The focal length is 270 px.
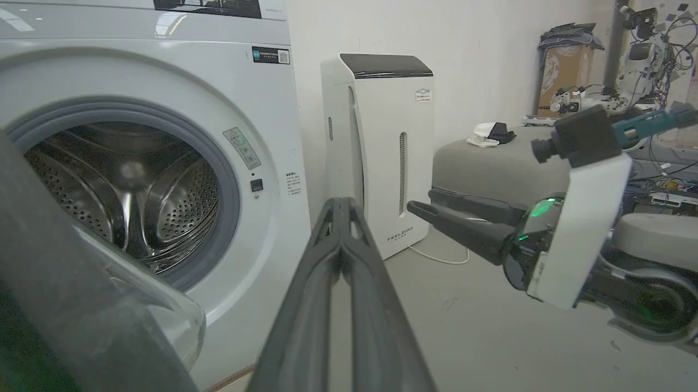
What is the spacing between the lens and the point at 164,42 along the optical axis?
36.7cm

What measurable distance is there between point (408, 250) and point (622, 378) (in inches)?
28.13

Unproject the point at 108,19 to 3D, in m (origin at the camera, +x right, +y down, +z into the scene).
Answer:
(-0.309, -0.224, 0.328)

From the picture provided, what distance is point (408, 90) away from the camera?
33.99 inches

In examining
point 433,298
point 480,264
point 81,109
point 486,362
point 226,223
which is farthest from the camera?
point 480,264

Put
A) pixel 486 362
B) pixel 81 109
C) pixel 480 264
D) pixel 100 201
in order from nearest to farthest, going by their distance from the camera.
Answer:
pixel 81 109 < pixel 100 201 < pixel 486 362 < pixel 480 264

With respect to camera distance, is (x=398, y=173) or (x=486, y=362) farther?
(x=398, y=173)

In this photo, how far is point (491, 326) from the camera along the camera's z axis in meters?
0.752

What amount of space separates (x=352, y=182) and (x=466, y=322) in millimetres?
547

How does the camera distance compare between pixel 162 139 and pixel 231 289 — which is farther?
pixel 231 289

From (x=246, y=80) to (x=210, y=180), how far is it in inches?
7.41

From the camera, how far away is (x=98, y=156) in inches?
14.97

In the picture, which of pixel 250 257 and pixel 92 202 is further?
pixel 250 257

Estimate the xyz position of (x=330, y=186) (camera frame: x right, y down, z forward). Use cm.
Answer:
(-6.0, -1.2, 103.0)

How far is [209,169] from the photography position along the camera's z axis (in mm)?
474

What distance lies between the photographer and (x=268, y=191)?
1.718 ft

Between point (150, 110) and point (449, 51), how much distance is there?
141.9 cm

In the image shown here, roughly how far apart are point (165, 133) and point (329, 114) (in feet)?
1.836

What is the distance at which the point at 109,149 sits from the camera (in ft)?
1.266

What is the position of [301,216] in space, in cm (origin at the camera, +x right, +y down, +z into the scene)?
(-9.3, 5.7, 56.6)

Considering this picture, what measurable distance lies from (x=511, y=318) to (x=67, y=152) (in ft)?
3.488

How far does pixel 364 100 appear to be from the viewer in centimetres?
78.4

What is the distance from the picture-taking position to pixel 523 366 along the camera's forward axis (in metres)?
0.634
